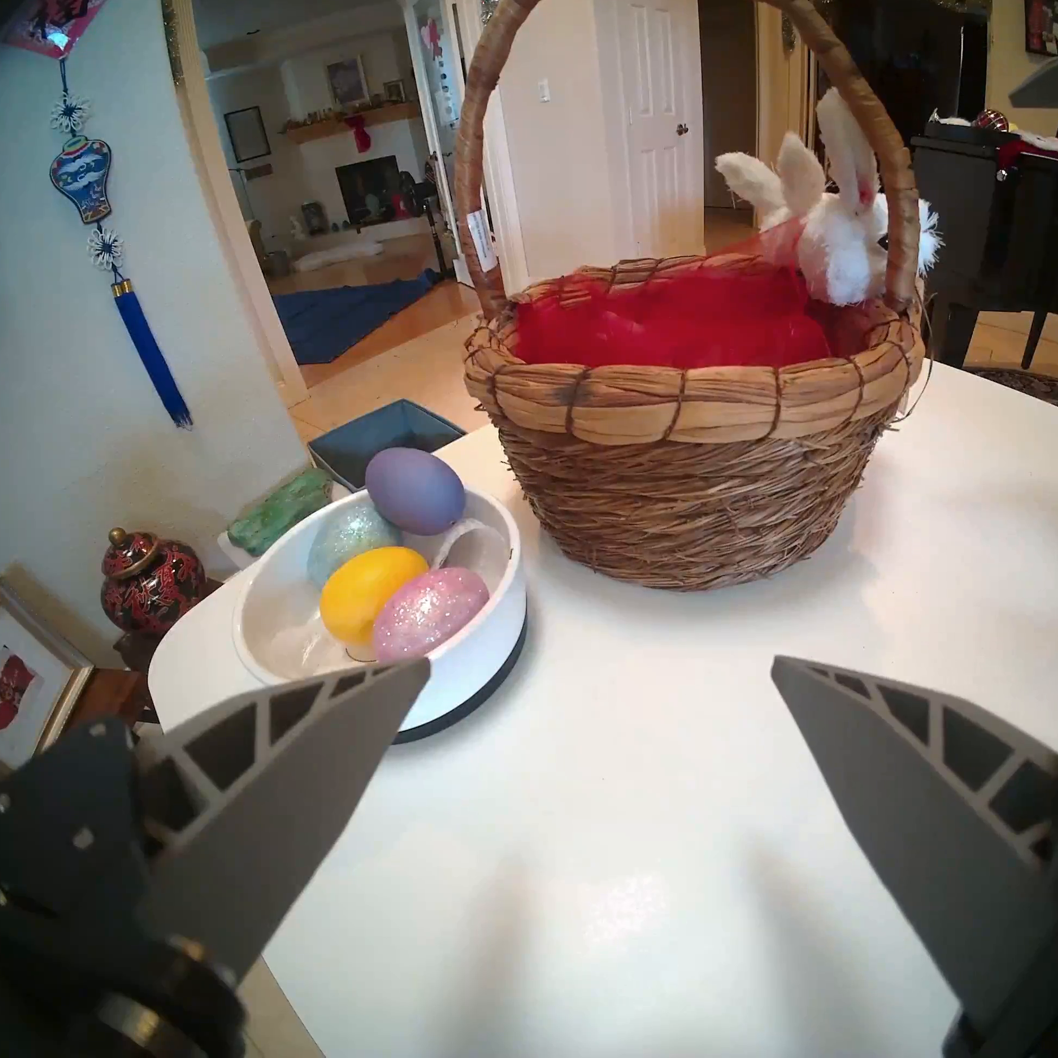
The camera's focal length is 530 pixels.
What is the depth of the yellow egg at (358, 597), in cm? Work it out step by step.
True span ≈ 5.0 cm
Endpoints: (330, 633), (400, 546)
Apparent span = sqrt((400 - 330)^2 + (633 - 546)^2) = 112 px
Distance from the camera = focal length * true span / apparent span = 530 * 5.0 / 112 = 23.7 cm
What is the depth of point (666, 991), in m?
0.149
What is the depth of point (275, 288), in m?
4.528
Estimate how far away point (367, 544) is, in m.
0.257
